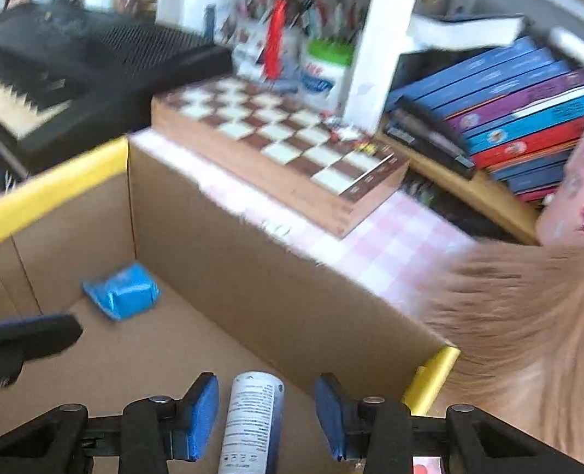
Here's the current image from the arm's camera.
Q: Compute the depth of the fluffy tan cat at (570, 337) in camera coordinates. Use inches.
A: 8.3
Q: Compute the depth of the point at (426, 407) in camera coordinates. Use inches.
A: 5.8
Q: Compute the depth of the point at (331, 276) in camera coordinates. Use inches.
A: 7.8
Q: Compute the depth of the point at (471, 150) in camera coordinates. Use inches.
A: 18.8
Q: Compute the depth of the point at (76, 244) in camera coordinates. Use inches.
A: 9.9
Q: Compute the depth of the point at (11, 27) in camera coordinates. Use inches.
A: 28.7
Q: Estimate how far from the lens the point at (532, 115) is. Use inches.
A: 16.2
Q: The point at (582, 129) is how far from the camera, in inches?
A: 14.7
